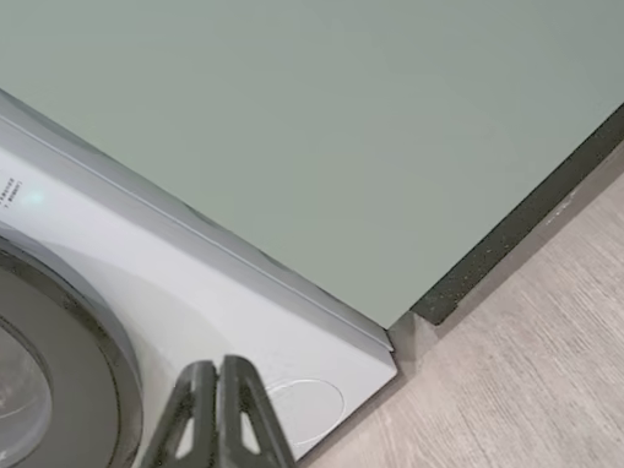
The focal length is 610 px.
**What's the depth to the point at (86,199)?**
50.7 centimetres

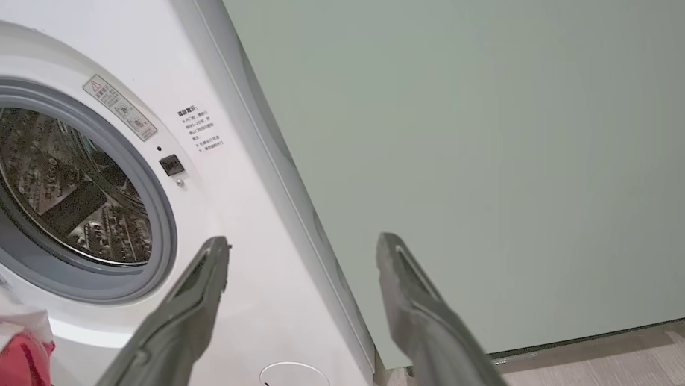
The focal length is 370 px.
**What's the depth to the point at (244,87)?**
34.7 centimetres

